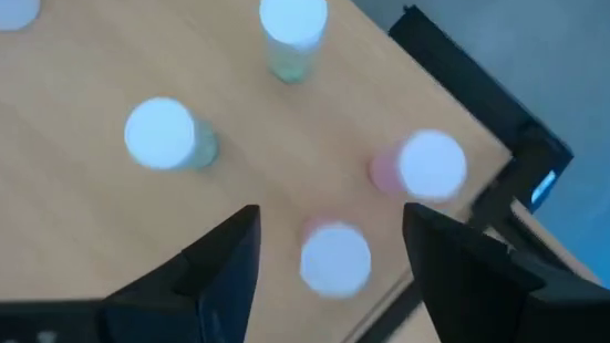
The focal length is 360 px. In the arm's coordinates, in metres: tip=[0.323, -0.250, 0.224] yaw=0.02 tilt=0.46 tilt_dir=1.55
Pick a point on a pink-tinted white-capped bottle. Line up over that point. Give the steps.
Pink-tinted white-capped bottle: pixel (337, 259)
Where the gripper would land: (318, 208)
Error right in the image ≈ 0.003 m
Error up in the image ≈ -0.016 m
Image right, in the arm's axes = (cos(yaw), sin(yaw)) = (cos(0.02), sin(0.02)) = (1.000, 0.020)
Image up, in the arm's axes = (-sin(yaw), cos(yaw)) = (-0.020, 1.000)
Move = error right × image right + error up × image up = 0.003 × (1.000, 0.020) + (-0.016) × (-0.020, 1.000) = (0.003, -0.016) m
Target = tip + move = (0.323, -0.250) + (0.003, -0.016) = (0.326, -0.266) m
Distance to move = √(0.003² + (-0.016)²) = 0.016 m
Lined up before moving (within 0.02 m)? 0.016 < 0.02, so yes
